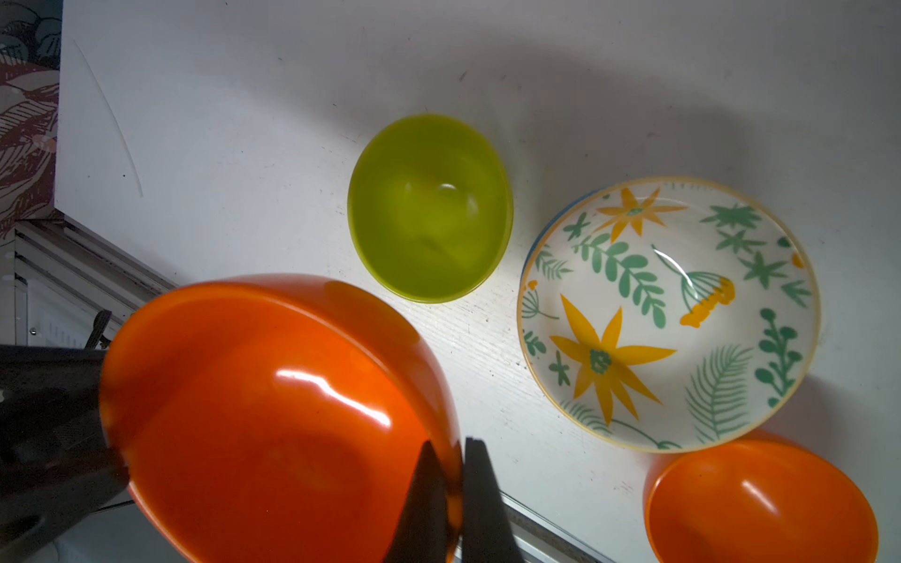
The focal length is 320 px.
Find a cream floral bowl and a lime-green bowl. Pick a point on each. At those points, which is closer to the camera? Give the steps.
Cream floral bowl: pixel (668, 303), depth ≈ 18.4 cm
Lime-green bowl: pixel (430, 198), depth ≈ 23.7 cm
Compare the depths: 18.4 < 23.7
Closer to the camera: cream floral bowl
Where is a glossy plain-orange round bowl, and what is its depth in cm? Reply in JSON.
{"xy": [277, 395], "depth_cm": 12.6}
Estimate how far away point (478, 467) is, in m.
0.08
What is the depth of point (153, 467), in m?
0.11
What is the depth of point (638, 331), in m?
0.19
